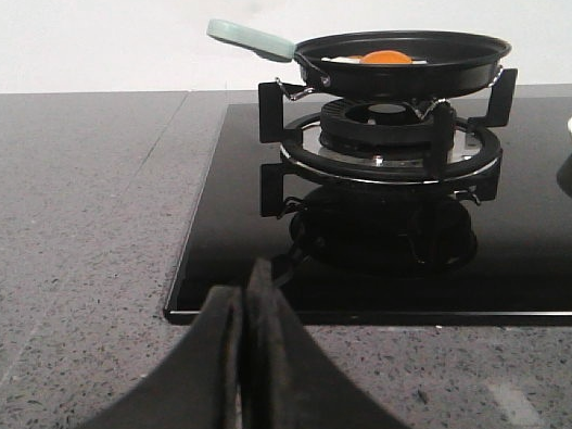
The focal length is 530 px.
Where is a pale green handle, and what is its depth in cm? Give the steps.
Position in the image: (274, 48)
Opposite edges: (209, 26), (293, 54)
Size in pixels = √((293 − 209)² + (54 − 26)²) = 89 px
Physical size ≈ 6.1 cm
Distance = focal length × physical size ÷ size in pixels = 530 × 6.1 ÷ 89 = 36.3 cm
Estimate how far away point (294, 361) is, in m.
0.086
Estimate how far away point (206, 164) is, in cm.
45.6
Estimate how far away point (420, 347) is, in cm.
23.3
